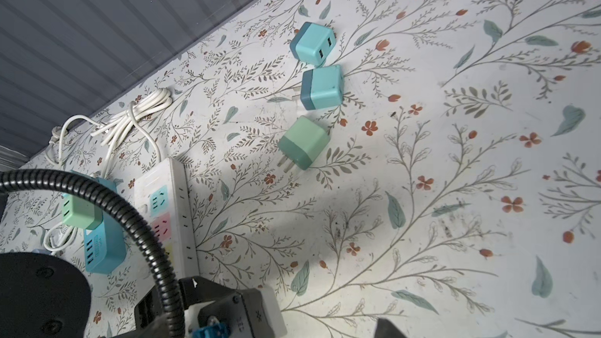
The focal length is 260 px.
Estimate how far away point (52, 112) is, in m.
0.66
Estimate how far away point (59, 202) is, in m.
0.56
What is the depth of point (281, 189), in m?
0.31
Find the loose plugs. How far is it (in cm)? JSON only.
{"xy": [303, 142], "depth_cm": 28.6}
